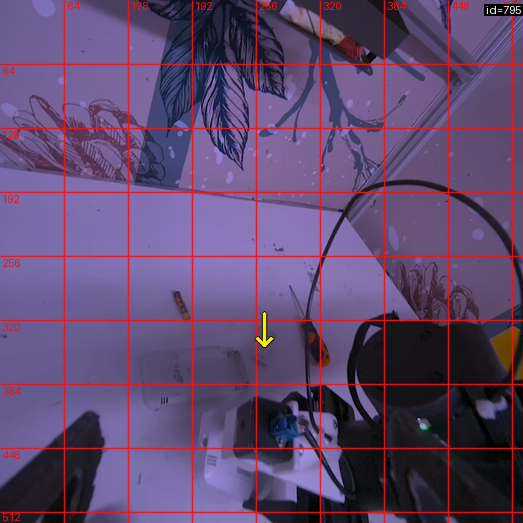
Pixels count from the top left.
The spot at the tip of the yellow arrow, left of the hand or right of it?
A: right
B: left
A
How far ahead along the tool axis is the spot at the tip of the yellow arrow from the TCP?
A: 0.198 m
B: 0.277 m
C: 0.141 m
B
